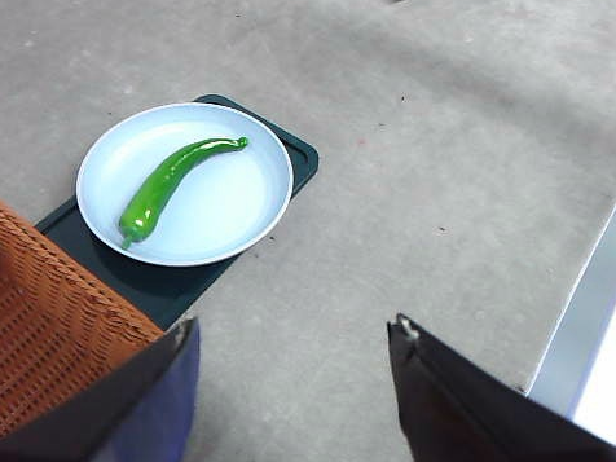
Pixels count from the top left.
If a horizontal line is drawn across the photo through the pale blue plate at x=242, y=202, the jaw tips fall below it.
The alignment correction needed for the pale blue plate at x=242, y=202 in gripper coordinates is 5.3 centimetres to the left and 11.5 centimetres down.
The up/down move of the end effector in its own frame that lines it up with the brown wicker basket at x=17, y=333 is 17.9 centimetres down.
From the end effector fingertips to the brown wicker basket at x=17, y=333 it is 40.7 centimetres.
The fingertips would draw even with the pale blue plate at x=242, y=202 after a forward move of 42.4 centimetres.
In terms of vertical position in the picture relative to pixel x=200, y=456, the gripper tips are further up.
